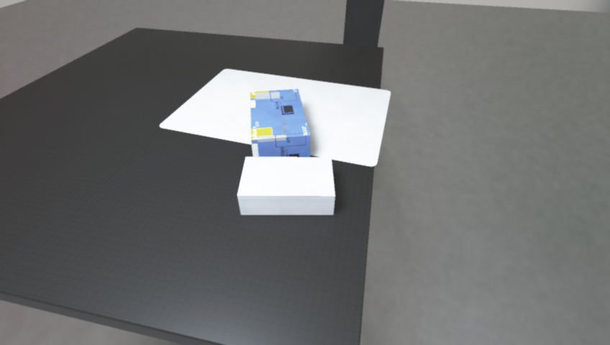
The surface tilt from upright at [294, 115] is 90 degrees.
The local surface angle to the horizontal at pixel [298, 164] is 0 degrees.
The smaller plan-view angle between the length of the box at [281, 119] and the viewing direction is 8 degrees.
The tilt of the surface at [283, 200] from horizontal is 90 degrees.
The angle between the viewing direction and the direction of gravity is 49 degrees.
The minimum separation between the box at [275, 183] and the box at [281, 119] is 3 cm.
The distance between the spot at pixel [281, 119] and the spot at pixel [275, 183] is 16 cm.
